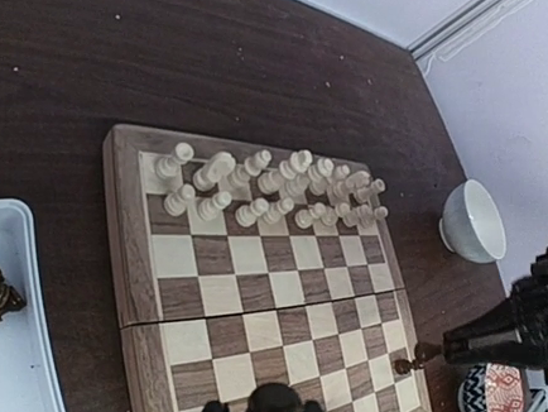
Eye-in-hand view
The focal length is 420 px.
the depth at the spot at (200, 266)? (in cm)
28.8 cm from the camera.
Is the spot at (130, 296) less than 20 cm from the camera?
no
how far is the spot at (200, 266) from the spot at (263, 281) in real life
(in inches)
approx 2.1 in
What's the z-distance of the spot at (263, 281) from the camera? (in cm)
Estimated at 31.6 cm.
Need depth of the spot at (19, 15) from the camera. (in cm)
Close to 29.1 cm.
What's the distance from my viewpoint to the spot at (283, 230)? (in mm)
It's 350 mm away.
